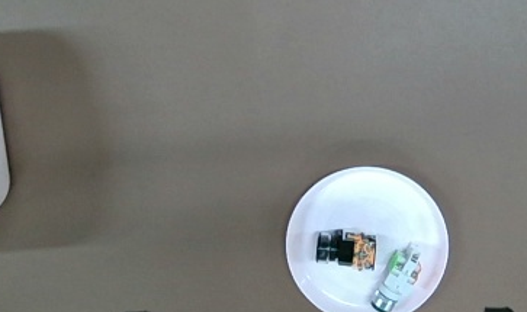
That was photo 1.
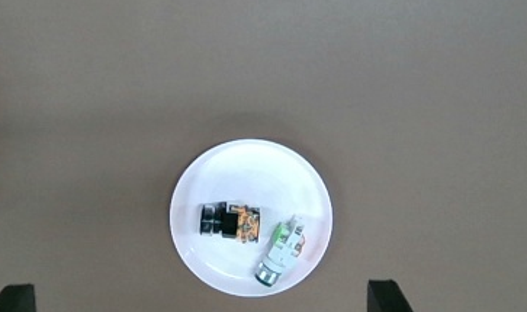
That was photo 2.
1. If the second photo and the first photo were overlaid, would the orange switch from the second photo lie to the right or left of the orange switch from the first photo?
left
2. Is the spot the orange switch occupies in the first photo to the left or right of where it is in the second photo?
right
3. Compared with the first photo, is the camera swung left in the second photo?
no
